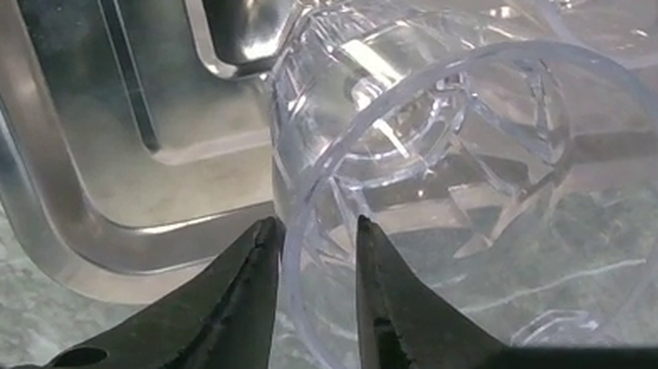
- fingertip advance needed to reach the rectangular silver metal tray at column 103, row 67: 6 cm
